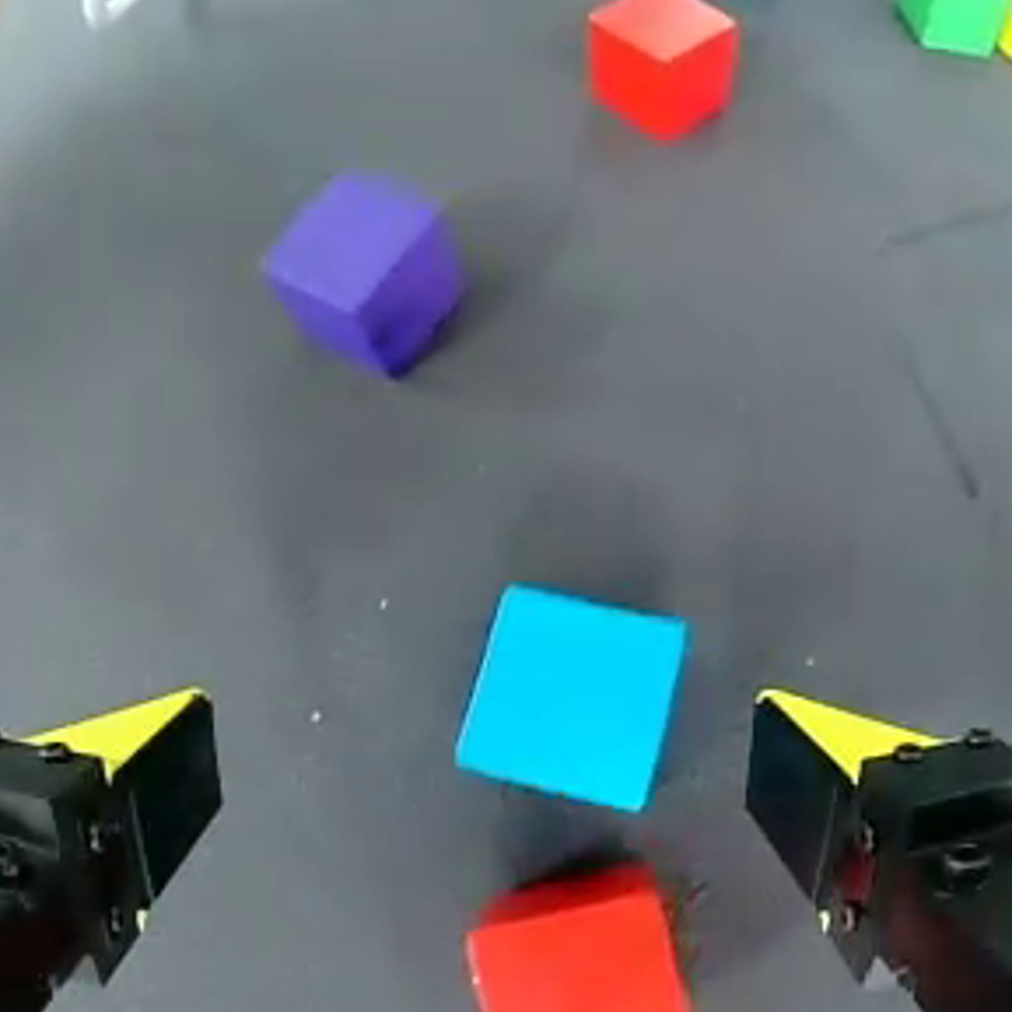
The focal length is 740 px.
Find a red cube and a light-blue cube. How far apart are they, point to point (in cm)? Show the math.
Red cube: pixel (663, 47), depth ≈ 16.8 cm
Light-blue cube: pixel (576, 688), depth ≈ 10.9 cm
Difference in the image plane ≈ 14.2 cm
Depth difference = 16.8 − 10.9 = 5.9 cm
Distance = √(difference in the image plane² + depth difference²) = √(14.2² + 5.9²) = 15.4 cm
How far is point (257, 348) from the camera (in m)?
0.18
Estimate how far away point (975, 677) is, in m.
0.12
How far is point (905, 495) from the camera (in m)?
0.14
